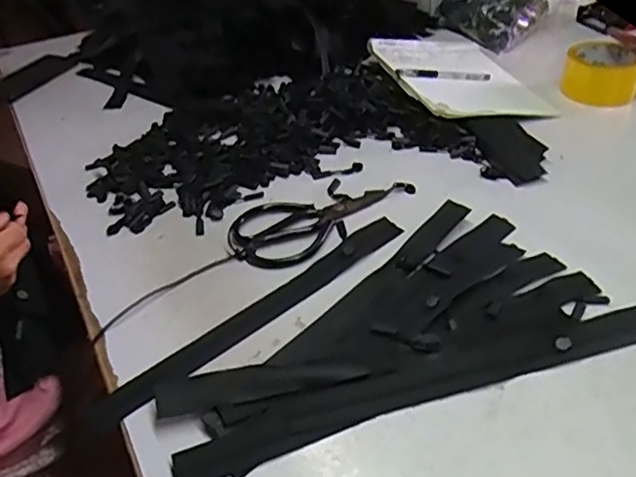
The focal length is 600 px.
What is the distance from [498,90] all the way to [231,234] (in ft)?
1.478

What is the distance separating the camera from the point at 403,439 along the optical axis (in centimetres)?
45.0

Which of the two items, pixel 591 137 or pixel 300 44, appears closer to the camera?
pixel 591 137

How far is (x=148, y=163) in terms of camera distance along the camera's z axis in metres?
0.751

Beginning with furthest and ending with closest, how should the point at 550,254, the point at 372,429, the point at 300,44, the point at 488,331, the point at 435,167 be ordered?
1. the point at 300,44
2. the point at 435,167
3. the point at 550,254
4. the point at 488,331
5. the point at 372,429

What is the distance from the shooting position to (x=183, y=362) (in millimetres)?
519

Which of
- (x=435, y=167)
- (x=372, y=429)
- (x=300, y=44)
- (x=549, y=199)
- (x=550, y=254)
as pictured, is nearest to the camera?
(x=372, y=429)

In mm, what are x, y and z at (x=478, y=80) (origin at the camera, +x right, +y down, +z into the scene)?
(234, -230, 879)

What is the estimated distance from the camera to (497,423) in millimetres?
456

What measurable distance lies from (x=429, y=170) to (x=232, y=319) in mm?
324

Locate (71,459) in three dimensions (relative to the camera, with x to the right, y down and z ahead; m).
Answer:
(-0.290, 0.259, 0.708)

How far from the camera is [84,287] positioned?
0.599 metres

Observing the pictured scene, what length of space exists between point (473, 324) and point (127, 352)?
30.3 cm

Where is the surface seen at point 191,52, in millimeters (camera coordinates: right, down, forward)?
(-191, -281, 912)

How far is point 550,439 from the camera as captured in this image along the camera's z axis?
444 mm

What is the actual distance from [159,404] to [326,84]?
1.664ft

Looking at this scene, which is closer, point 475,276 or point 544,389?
point 544,389

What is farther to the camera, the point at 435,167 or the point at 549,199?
the point at 435,167

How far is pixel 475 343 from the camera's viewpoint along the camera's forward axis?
0.511 m

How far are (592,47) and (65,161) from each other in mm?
749

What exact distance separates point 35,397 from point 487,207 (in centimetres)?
54.3

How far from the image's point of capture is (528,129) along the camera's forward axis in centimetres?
77.7

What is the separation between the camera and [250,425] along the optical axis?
459mm
